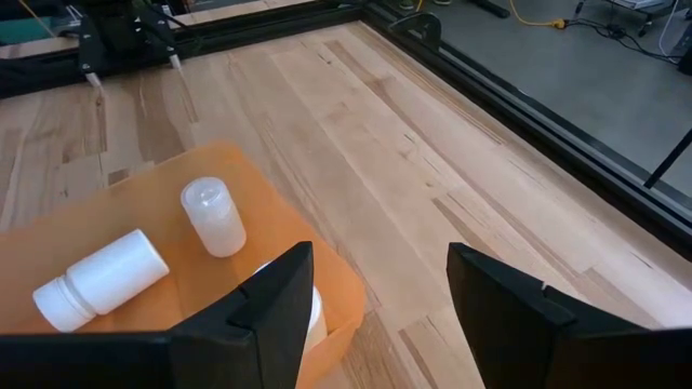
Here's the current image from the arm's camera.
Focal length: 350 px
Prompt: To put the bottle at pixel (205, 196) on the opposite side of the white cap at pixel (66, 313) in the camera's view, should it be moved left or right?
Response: left

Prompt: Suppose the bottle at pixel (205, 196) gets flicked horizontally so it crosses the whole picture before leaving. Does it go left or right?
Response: right

